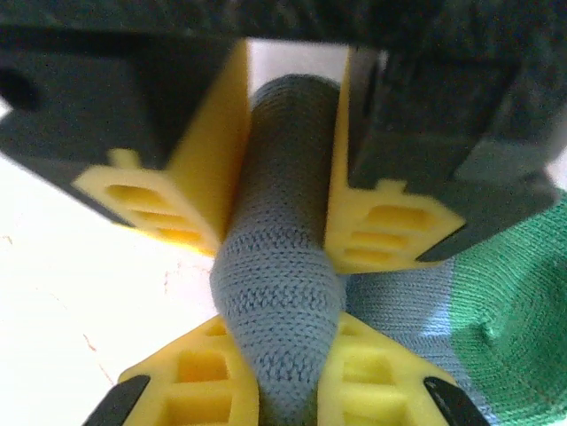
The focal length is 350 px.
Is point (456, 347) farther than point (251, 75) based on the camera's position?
No

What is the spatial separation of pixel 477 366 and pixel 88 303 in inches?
5.27

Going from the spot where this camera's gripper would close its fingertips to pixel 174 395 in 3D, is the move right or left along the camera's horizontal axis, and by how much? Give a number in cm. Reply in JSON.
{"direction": "left", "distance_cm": 1.9}

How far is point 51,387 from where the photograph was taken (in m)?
0.12

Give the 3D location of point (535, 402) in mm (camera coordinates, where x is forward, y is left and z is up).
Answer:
(93, -69, -51)

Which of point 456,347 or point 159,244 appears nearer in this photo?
point 456,347

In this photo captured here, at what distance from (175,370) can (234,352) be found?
0.01 m

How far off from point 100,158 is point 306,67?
123mm

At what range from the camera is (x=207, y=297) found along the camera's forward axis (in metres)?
0.12

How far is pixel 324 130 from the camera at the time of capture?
80mm

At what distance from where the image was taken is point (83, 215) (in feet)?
0.47

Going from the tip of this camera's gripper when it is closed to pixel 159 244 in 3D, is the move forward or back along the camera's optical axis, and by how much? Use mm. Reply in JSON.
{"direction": "forward", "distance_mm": 39}

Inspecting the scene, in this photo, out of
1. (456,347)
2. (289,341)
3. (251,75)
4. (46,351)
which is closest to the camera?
(289,341)

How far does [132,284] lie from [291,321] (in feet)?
0.29

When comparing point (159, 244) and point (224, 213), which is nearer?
point (224, 213)

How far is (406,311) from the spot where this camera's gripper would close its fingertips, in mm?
39

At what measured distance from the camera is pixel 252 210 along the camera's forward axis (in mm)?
73

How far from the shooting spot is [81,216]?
0.14 m

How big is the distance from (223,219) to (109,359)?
84 mm

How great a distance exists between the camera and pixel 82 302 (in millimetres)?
131

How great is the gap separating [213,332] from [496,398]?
81 mm

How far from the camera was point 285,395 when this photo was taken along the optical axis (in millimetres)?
59

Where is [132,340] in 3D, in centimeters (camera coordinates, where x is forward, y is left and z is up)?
(12.2, 5.3, -4.5)

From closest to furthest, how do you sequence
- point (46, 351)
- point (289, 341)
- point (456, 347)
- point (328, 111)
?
point (289, 341) < point (328, 111) < point (456, 347) < point (46, 351)

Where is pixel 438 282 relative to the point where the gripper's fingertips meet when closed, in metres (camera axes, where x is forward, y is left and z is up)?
(0.013, -0.047, 0.012)

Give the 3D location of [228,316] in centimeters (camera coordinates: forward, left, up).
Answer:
(6.8, 1.0, -2.0)

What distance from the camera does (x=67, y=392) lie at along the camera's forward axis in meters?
0.12
